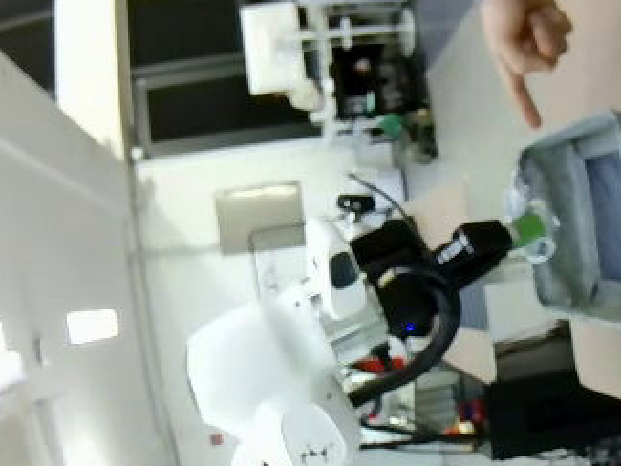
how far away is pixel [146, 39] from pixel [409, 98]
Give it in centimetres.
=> 286.3 centimetres
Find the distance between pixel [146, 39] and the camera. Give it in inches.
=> 256.2 inches
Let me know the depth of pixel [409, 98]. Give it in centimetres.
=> 507.2 centimetres
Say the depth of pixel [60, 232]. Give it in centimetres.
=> 424.5 centimetres
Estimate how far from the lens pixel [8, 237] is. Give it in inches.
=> 132.8 inches
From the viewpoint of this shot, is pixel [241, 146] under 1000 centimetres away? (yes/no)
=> yes
